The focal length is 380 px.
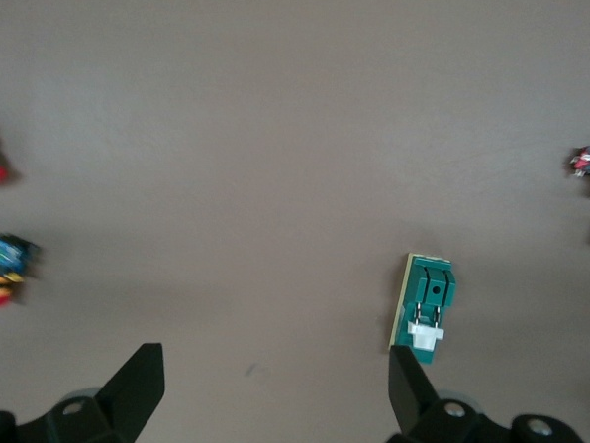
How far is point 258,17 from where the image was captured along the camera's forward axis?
1.397 ft

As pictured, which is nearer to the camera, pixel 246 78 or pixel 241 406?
pixel 246 78

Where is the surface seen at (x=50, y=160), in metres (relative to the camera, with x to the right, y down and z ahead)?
(-0.276, -0.069, 0.434)

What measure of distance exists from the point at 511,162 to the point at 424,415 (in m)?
0.421

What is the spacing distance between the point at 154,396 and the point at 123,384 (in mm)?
28

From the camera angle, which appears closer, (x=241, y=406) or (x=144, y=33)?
(x=144, y=33)

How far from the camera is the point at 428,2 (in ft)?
1.403

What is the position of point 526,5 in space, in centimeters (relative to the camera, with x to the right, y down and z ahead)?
(26.3, -24.6, 43.0)

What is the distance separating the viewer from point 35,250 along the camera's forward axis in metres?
0.439

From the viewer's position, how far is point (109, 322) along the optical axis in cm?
44.9

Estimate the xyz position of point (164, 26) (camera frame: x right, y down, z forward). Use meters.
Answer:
(-0.145, -0.217, 0.425)

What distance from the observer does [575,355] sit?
1.523ft

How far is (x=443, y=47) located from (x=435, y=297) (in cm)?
28.2

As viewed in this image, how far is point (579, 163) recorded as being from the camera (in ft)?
1.414

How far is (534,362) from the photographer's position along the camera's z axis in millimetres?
464

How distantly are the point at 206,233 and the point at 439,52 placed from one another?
13.27 inches

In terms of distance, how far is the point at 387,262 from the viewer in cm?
45.0

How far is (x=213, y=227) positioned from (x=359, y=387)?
260 millimetres

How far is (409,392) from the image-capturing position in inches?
4.66

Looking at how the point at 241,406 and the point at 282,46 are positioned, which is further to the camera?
the point at 241,406

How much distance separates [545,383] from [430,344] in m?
0.185
